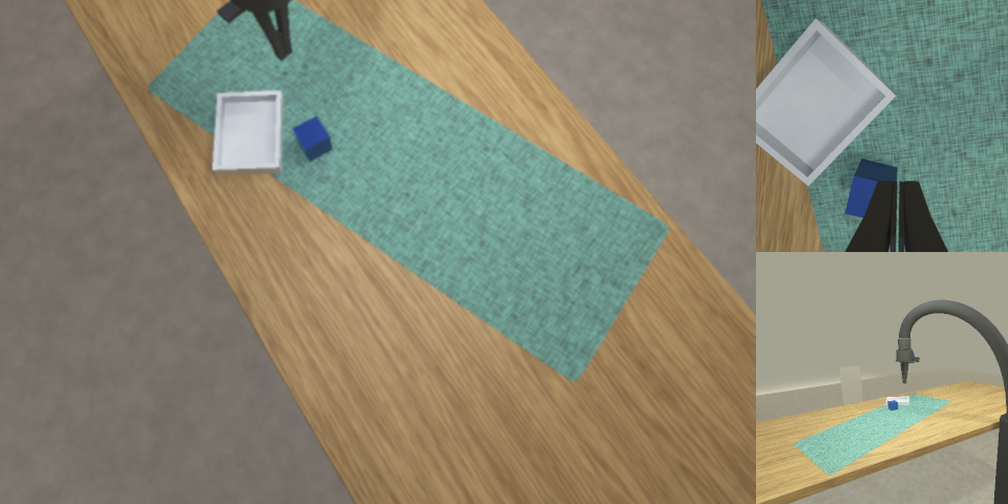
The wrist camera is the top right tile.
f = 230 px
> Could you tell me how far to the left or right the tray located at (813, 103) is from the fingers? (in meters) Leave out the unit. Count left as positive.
0.078
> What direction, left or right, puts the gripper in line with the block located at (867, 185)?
left
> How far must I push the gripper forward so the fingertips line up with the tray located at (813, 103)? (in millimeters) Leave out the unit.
116
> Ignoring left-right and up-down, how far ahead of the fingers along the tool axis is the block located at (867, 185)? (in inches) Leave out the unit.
3.3
